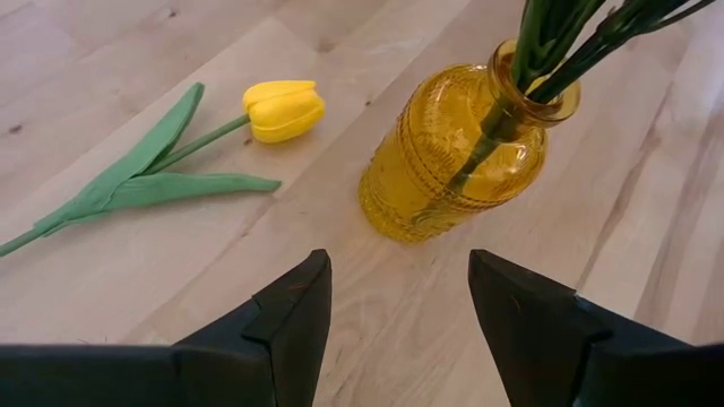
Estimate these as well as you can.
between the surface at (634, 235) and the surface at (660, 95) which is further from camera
The surface at (660, 95)

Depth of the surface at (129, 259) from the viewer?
Approx. 18.7 cm

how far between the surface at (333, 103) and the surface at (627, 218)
Approx. 23.6 cm

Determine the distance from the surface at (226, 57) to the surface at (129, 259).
Approx. 13.6 cm

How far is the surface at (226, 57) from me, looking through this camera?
Approx. 23.5 cm

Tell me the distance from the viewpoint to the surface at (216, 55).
Approx. 23.3 cm

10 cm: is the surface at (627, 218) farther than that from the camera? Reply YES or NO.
YES

